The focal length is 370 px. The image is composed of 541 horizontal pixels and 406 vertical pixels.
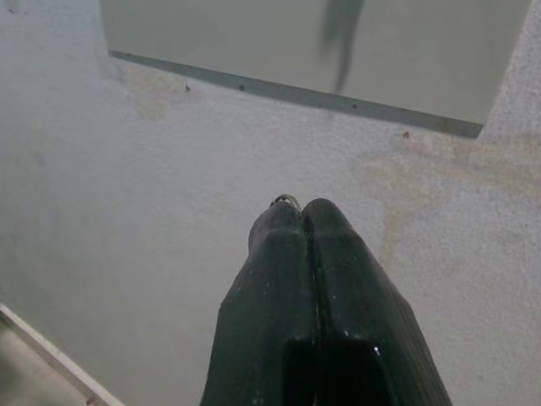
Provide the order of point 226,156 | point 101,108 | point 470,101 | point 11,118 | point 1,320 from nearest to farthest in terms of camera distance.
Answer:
point 470,101 → point 226,156 → point 101,108 → point 11,118 → point 1,320

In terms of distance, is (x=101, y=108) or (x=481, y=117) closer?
(x=481, y=117)

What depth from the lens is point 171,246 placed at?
0.381 meters

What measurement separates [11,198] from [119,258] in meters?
0.252

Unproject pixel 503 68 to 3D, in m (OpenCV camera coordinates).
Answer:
(0.107, -0.062, 0.169)

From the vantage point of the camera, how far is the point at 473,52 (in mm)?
172

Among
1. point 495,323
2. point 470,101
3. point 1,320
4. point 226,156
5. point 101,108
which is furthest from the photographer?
point 1,320

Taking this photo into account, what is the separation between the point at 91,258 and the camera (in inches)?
19.91

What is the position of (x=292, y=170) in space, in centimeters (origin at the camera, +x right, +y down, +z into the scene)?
(1.5, -2.3, 26.0)

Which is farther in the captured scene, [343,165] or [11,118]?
[11,118]

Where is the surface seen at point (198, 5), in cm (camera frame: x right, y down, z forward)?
(-4.8, -13.0, 24.2)

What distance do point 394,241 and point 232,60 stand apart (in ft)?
0.527

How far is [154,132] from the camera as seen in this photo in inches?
12.68

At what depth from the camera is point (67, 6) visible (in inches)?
12.38

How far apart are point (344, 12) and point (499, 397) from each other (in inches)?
10.30

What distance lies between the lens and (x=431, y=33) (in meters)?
0.177

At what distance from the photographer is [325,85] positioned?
0.218 metres

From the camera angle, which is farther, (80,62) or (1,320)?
(1,320)

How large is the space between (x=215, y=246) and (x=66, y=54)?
0.229 meters

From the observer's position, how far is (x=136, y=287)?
463 mm

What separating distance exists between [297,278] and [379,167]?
0.175 meters

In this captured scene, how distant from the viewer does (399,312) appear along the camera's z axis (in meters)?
0.063
